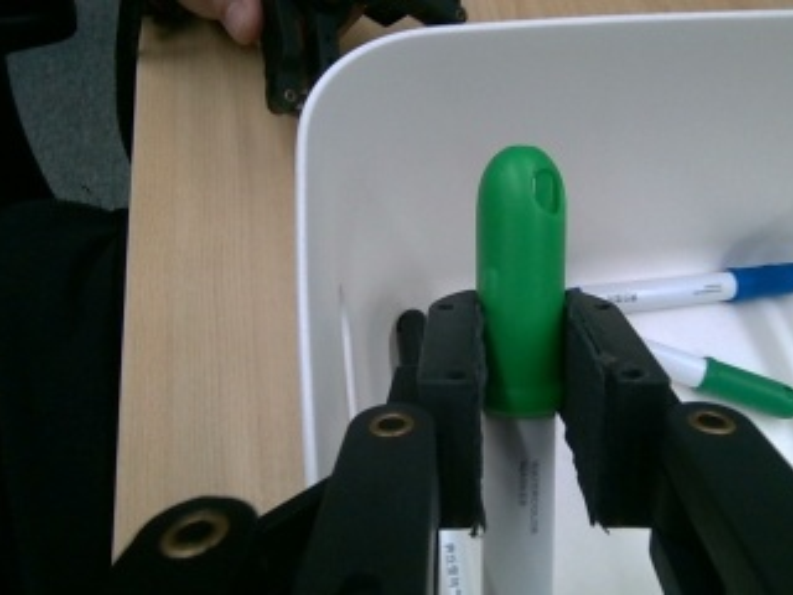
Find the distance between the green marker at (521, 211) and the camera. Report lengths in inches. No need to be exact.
Around 4in.
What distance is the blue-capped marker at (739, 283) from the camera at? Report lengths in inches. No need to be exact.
Around 10in.
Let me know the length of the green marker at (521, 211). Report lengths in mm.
Around 48mm.
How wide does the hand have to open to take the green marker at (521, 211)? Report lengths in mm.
Around 16mm.
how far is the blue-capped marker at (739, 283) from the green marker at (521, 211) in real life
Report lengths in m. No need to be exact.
Around 0.21m.
